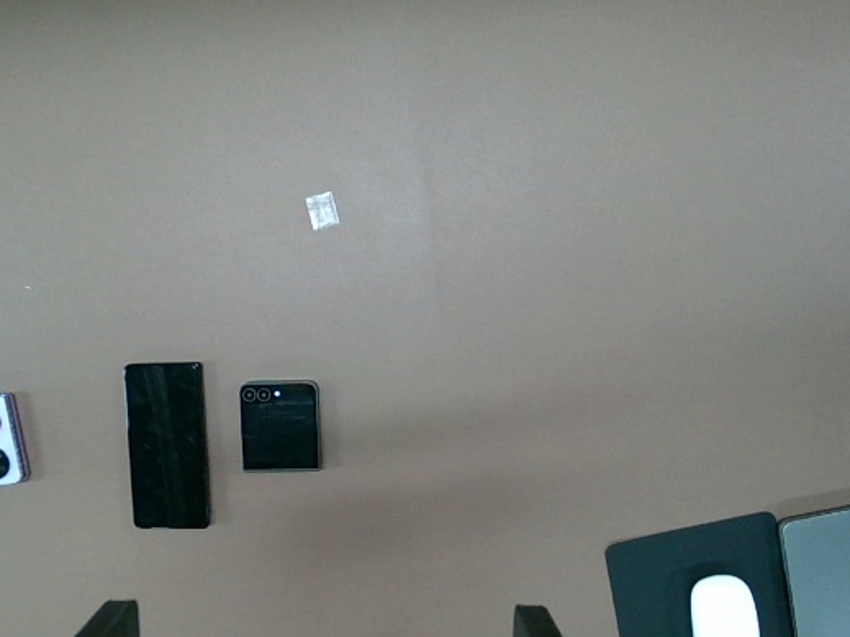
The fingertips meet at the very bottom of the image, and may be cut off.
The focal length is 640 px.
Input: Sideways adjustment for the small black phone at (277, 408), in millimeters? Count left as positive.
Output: +75
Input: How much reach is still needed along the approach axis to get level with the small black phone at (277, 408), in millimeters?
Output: 424
